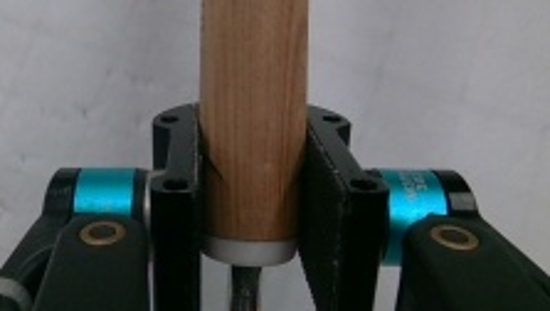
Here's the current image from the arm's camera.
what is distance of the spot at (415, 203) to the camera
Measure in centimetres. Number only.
7.7

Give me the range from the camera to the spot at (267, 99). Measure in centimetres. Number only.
8.1

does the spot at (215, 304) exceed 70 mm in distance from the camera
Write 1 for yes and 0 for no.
1

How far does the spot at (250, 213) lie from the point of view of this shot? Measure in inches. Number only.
3.2

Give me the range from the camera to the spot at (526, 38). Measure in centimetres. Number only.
16.4

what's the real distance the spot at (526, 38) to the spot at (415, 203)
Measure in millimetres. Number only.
110

